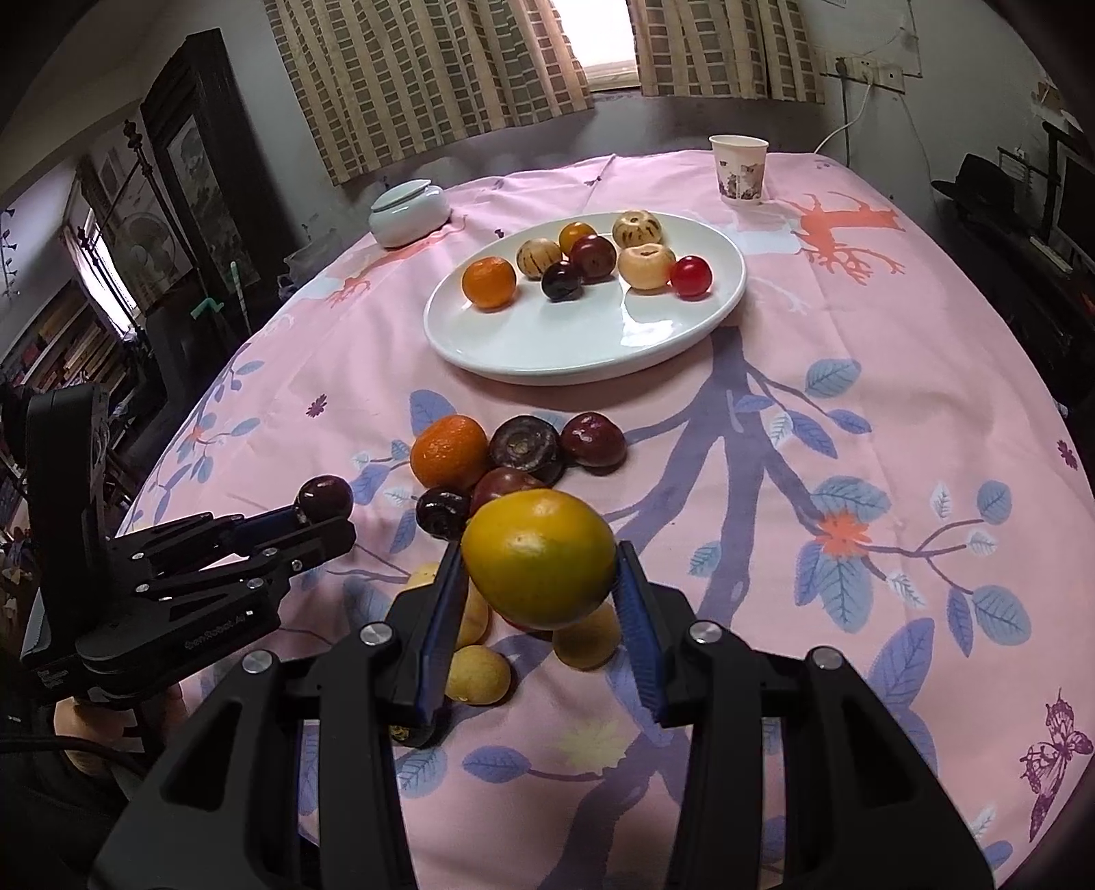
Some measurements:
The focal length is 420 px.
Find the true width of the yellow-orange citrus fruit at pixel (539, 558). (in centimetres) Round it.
It's about 4 centimetres across.
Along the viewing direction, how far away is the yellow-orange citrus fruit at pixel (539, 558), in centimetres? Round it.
Estimated at 10 centimetres.
